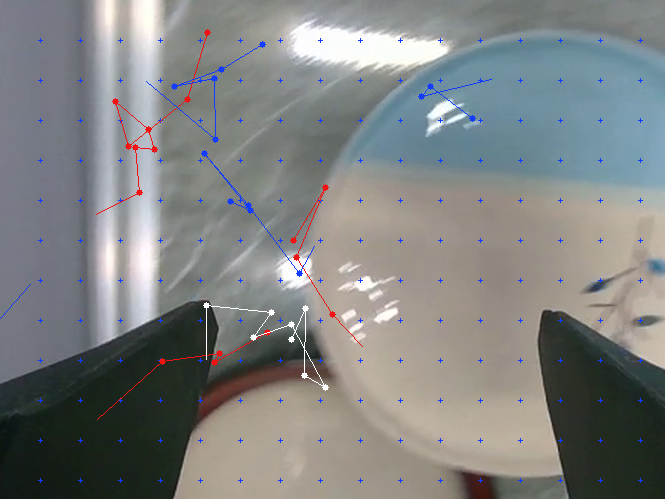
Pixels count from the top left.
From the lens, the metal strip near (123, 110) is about 29.8 cm away.
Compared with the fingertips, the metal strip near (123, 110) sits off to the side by 13.7 cm left.
